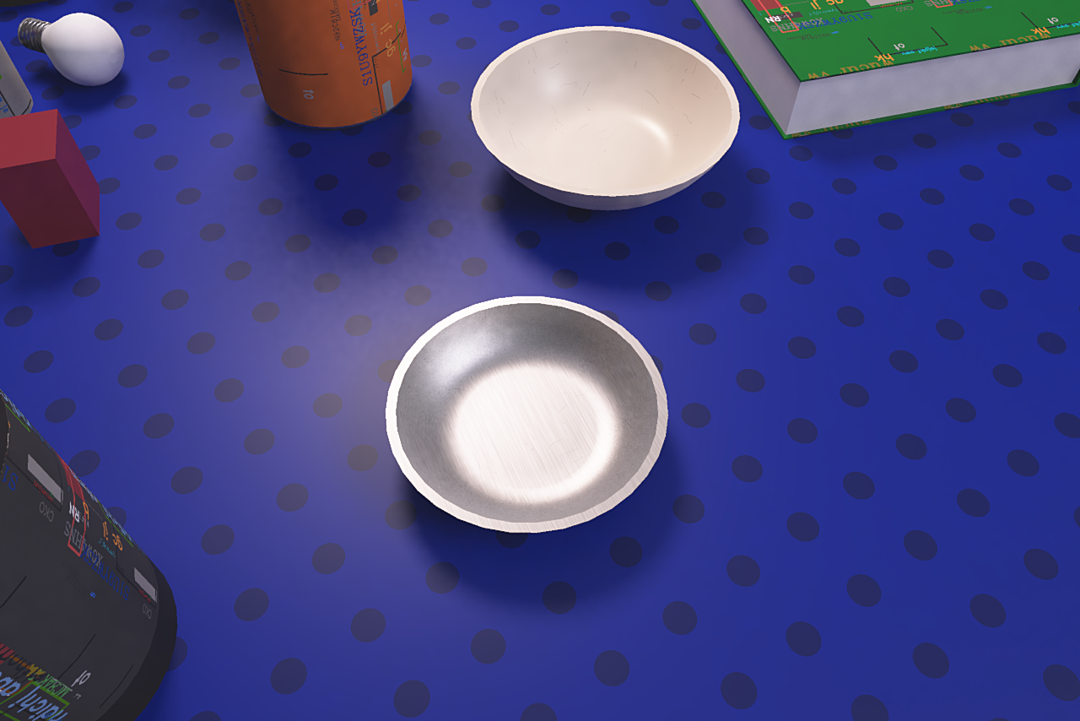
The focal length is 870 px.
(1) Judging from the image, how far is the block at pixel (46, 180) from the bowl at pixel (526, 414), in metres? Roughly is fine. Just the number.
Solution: 0.19
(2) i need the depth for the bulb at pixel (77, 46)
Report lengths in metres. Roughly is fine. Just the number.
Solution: 0.37
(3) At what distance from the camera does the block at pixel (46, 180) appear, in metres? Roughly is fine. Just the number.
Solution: 0.31
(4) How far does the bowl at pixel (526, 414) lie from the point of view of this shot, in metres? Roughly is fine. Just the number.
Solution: 0.28
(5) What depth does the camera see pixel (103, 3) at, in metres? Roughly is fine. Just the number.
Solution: 0.43
